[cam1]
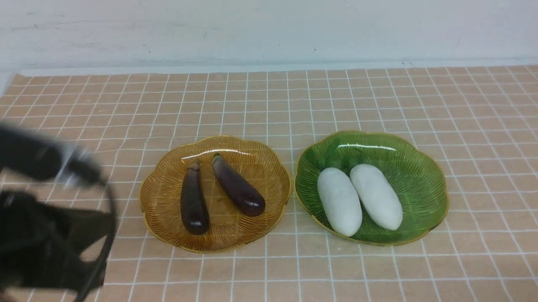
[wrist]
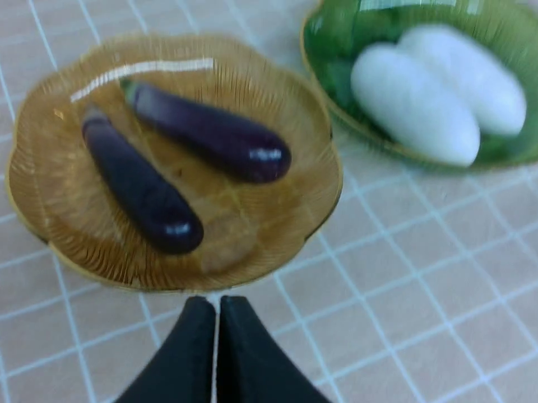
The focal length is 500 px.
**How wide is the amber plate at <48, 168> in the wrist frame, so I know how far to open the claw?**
24.4 centimeters

